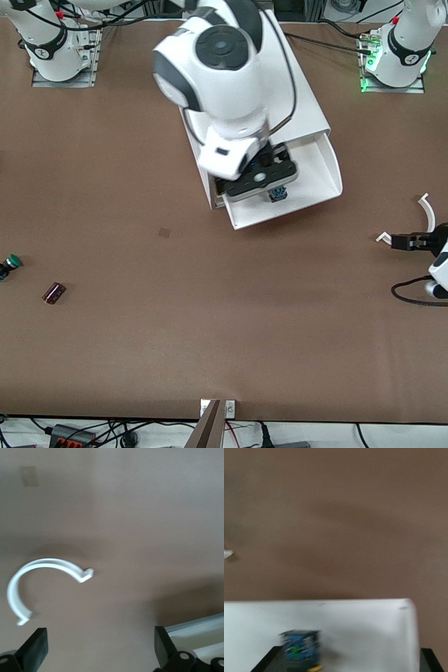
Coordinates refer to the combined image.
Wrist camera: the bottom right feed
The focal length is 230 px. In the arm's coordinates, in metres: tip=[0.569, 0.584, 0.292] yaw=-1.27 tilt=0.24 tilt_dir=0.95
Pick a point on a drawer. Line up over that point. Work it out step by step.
Drawer: pixel (374, 627)
Where the gripper would land: (371, 628)
Offset right in the image ~ 0.003 m
Offset up in the image ~ 0.000 m
Image right, in the arm's axes = (cos(yaw), sin(yaw)) = (cos(-1.27), sin(-1.27)) = (0.296, -0.955)
Image up, in the arm's axes = (-sin(yaw), cos(yaw)) = (0.955, 0.296)
Move = offset right * image right + offset up * image up = 0.003 * (0.296, -0.955) + 0.000 * (0.955, 0.296) = (0.001, -0.003) m
Target = tip + move = (0.569, 0.584) + (0.001, -0.003) = (0.570, 0.581) m
Distance to move = sqrt(0.001**2 + (-0.003)**2) = 0.003 m
Lined up to begin with (within 0.02 m)? 0.003 < 0.02, so yes
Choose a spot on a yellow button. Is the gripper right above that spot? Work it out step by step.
Yellow button: pixel (315, 668)
Where the gripper would land: (371, 628)
Offset right in the image ~ -0.056 m
Offset up in the image ~ -0.038 m
Image right, in the arm's axes = (cos(yaw), sin(yaw)) = (cos(-1.27), sin(-1.27)) = (0.296, -0.955)
Image up, in the arm's axes = (-sin(yaw), cos(yaw)) = (0.955, 0.296)
Move = offset right * image right + offset up * image up = -0.056 * (0.296, -0.955) + (-0.038) * (0.955, 0.296) = (-0.053, 0.042) m
Target = tip + move = (0.569, 0.584) + (-0.053, 0.042) = (0.516, 0.626) m
Distance to move = sqrt((-0.053)**2 + 0.042**2) = 0.068 m
Lined up (within 0.02 m)? 0.068 >= 0.02, so no
